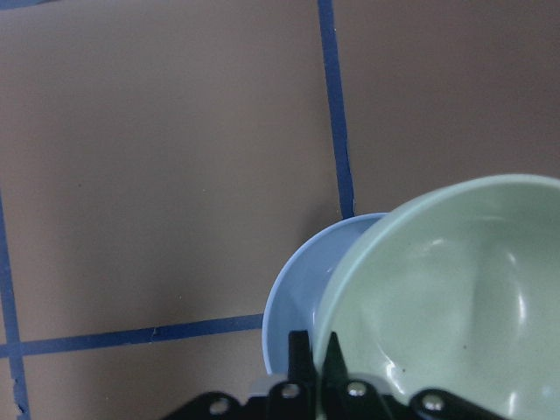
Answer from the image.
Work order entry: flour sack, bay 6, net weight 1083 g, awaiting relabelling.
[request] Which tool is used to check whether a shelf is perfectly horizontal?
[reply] A spirit level
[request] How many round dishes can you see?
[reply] Two
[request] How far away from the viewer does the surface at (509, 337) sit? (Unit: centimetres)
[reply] 18.5 centimetres
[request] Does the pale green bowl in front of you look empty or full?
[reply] Empty
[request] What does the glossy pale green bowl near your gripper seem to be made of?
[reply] Plastic, it seems
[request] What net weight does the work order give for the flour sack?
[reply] 1083 g
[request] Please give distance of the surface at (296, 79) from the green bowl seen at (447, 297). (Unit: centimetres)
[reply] 17.1 centimetres
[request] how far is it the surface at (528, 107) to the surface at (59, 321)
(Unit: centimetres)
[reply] 35.4 centimetres
